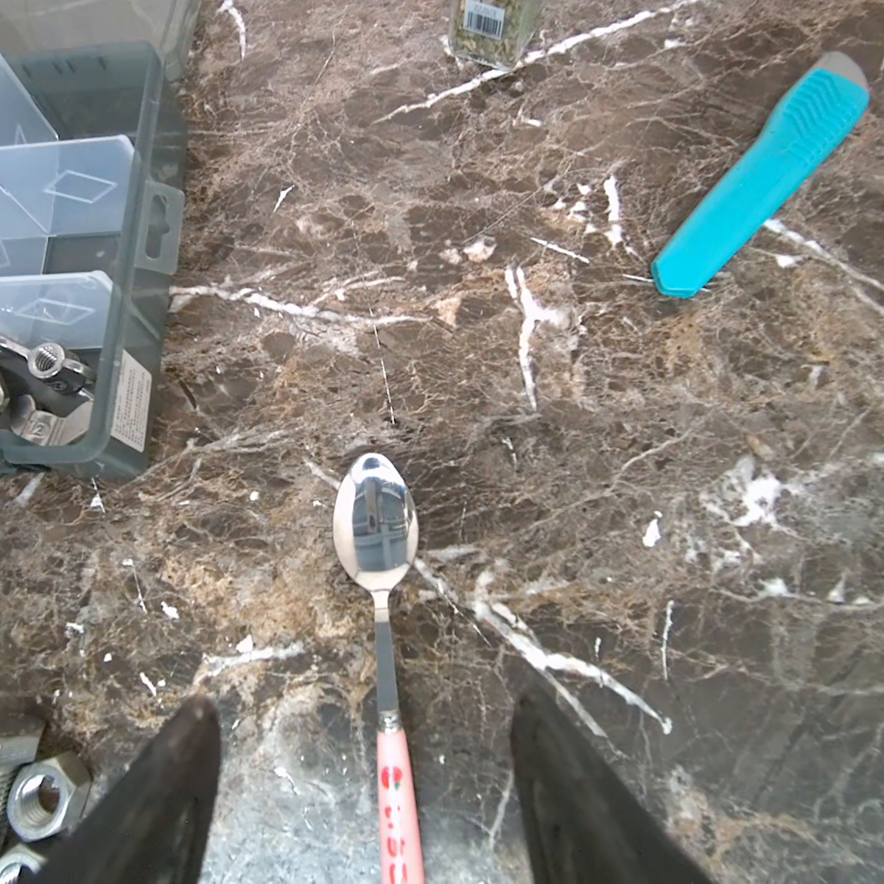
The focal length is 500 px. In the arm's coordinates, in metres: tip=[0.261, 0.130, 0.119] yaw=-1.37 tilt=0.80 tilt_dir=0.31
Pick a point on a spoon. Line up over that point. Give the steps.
Spoon: pixel (376, 517)
Going straight down, the gripper lands at: (392, 670)
Error right in the picture: about -0.006 m
Error up in the picture: about 0.053 m
Picture right, in the arm's axes = (cos(yaw), sin(yaw)) = (cos(-1.37), sin(-1.37)) = (0.199, -0.980)
Picture up, in the arm's axes = (-sin(yaw), cos(yaw)) = (0.980, 0.199)
Move = error right * picture right + error up * picture up = -0.006 * (0.199, -0.980) + 0.053 * (0.980, 0.199) = (0.051, 0.016) m
Target = tip + move = (0.261, 0.130) + (0.051, 0.016) = (0.312, 0.146) m
Length of the move = sqrt(0.051^2 + 0.016^2) = 0.053 m
Lined up to begin with (within 0.02 m)? 0.053 >= 0.02, so no
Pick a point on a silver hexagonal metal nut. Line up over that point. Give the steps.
Silver hexagonal metal nut: pixel (51, 787)
Going straight down, the gripper lands at: (392, 670)
Error right in the picture: about -0.135 m
Error up in the picture: about -0.040 m
Picture right, in the arm's axes = (cos(yaw), sin(yaw)) = (cos(-1.37), sin(-1.37)) = (0.199, -0.980)
Picture up, in the arm's axes = (-sin(yaw), cos(yaw)) = (0.980, 0.199)
Move = error right * picture right + error up * picture up = -0.135 * (0.199, -0.980) + (-0.040) * (0.980, 0.199) = (-0.066, 0.124) m
Target = tip + move = (0.261, 0.130) + (-0.066, 0.124) = (0.195, 0.254) m
Length of the move = sqrt((-0.066)^2 + 0.124^2) = 0.140 m
Lined up to begin with (within 0.02 m)? 0.140 >= 0.02, so no
